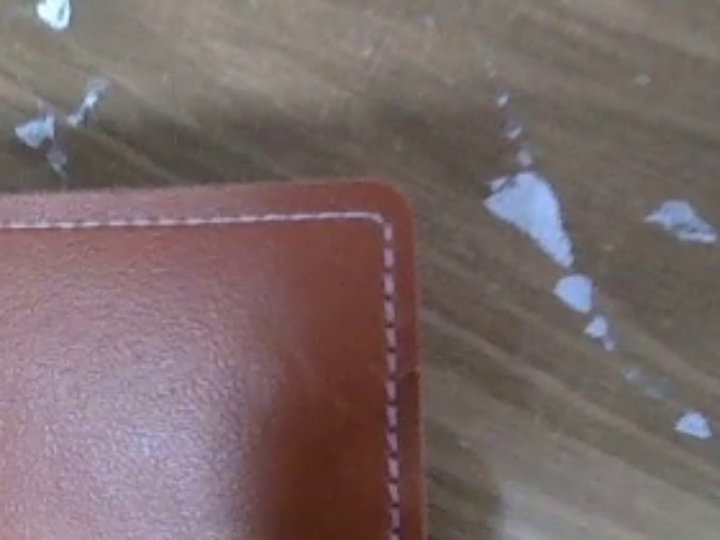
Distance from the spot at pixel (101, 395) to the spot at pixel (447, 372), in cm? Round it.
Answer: 4 centimeters
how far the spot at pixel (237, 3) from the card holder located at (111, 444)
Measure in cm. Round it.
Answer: 6 centimeters
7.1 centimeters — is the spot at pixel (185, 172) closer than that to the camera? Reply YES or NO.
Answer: NO
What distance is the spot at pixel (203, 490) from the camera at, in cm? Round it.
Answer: 12 centimeters
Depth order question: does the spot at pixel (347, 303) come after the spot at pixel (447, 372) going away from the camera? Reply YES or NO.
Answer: NO
